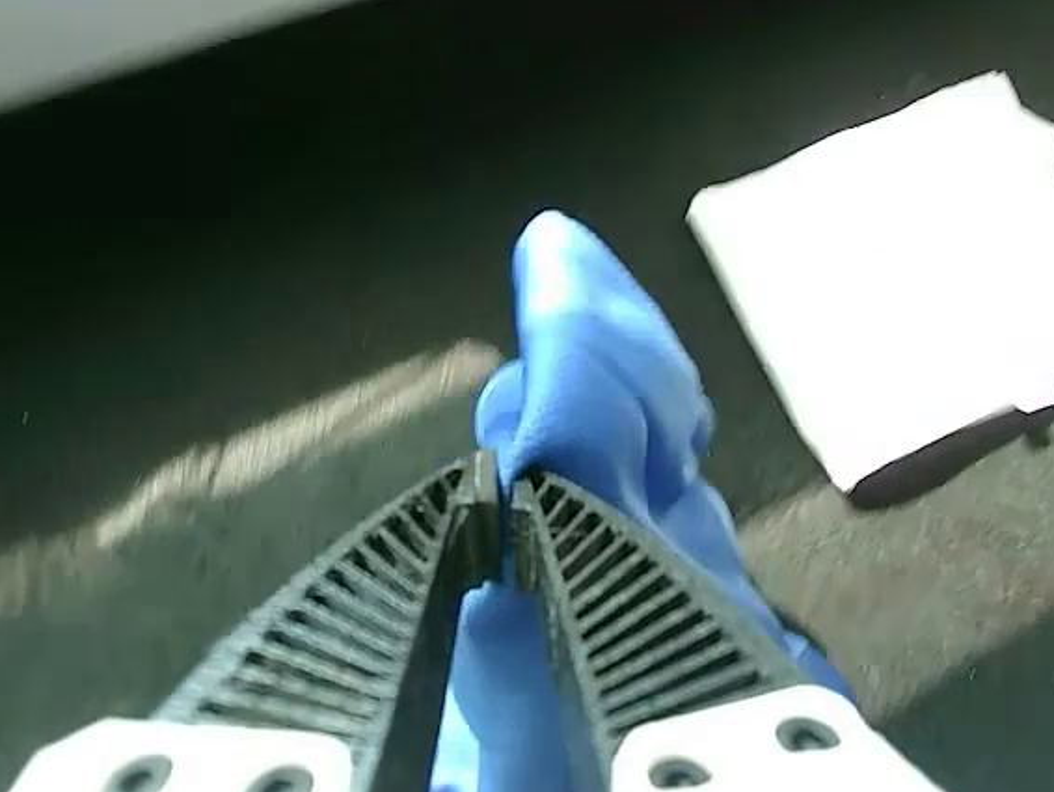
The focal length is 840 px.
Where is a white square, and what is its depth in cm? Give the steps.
Location: (915, 276)
Edge pixels: (850, 128), (1005, 438)
Apparent size = sqrt((1005 - 850)^2 + (438 - 128)^2) = 347 px
True size ≈ 17.7 cm
Distance from the camera = focal length * true size / apparent size = 840 * 17.7 / 347 = 42.8 cm
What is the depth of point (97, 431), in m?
0.36
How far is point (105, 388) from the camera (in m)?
0.37
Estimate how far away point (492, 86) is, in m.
0.45
